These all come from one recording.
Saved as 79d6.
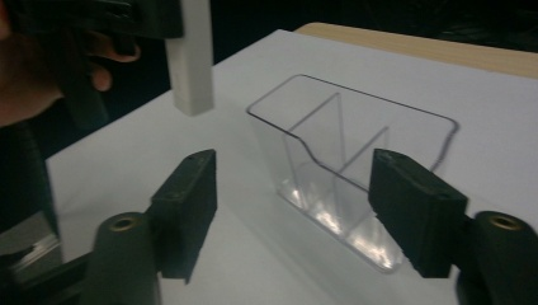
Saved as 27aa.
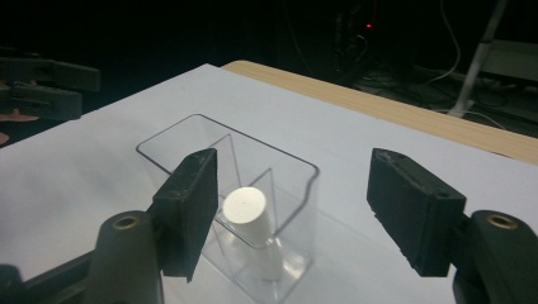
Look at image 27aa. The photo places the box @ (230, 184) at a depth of 23.9 cm.
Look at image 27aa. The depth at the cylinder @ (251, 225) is 15.5 cm.
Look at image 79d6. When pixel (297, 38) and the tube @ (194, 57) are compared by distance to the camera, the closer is the tube @ (194, 57).
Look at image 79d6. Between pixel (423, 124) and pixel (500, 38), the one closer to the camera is pixel (423, 124).
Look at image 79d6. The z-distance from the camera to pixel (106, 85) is 20.9 cm.
